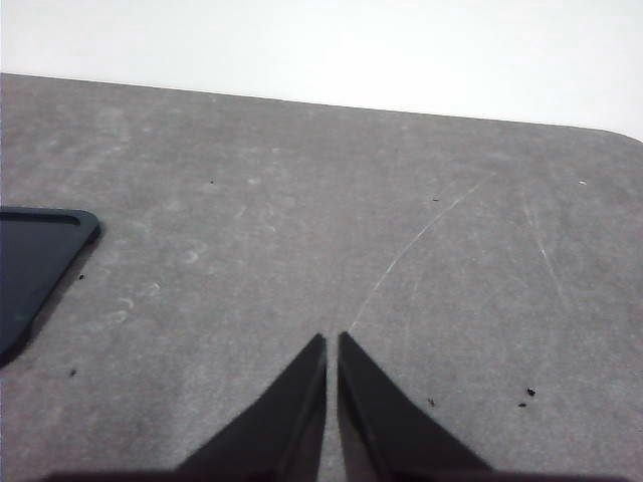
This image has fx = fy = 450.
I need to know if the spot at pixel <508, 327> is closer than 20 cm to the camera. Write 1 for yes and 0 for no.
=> 0
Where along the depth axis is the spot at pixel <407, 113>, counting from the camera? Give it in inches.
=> 27.8 in
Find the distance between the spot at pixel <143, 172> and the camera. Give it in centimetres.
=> 44.8 cm
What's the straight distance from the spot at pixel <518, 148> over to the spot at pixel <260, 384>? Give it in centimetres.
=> 51.9 cm
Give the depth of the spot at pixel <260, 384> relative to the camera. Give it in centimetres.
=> 25.3 cm
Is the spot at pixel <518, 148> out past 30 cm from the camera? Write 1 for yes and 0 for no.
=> 1
